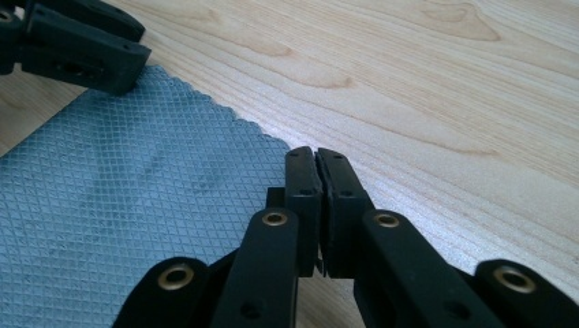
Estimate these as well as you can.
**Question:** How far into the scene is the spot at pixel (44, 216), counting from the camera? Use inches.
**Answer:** 4.5 inches

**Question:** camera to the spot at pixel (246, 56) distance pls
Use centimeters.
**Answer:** 14.4 centimeters

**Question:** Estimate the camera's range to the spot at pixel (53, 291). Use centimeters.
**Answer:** 10.2 centimeters

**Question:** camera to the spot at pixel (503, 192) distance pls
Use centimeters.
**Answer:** 11.0 centimeters

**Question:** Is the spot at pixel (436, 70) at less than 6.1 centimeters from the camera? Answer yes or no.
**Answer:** no

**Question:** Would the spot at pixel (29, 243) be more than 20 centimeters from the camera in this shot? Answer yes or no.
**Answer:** no

